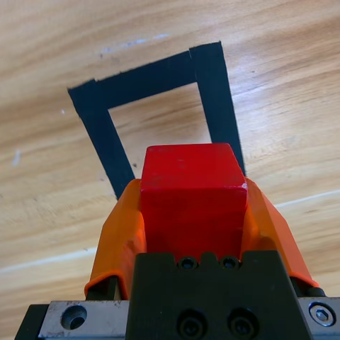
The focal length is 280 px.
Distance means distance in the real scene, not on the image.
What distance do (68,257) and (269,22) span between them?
24.0cm

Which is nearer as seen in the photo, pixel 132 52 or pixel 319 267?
pixel 132 52

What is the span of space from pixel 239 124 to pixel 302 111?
0.142 feet

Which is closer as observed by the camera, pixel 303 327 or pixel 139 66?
pixel 303 327

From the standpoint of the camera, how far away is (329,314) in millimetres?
68

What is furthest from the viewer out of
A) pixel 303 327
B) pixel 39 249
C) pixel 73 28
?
pixel 39 249

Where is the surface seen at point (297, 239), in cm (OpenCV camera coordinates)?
(11.1, 6.0, 23.9)

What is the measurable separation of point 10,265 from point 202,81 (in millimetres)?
233

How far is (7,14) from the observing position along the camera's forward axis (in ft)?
0.538

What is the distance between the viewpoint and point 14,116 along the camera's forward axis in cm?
19.2

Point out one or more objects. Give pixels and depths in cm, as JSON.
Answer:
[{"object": "red cube", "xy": [193, 191], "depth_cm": 10.3}]

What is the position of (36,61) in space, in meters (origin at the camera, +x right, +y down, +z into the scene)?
(-0.084, -0.068, 0.176)

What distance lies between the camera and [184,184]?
104 mm

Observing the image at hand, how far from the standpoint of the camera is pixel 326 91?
0.600ft

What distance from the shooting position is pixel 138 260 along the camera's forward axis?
0.077m

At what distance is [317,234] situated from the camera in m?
0.237

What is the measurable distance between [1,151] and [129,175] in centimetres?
9.4

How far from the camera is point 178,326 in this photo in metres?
0.061
